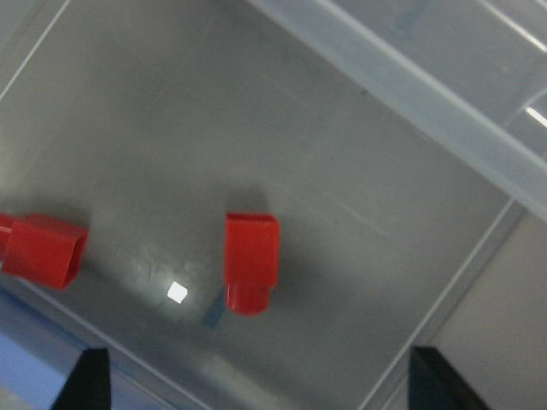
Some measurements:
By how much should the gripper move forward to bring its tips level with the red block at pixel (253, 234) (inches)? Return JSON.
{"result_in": 5.0}
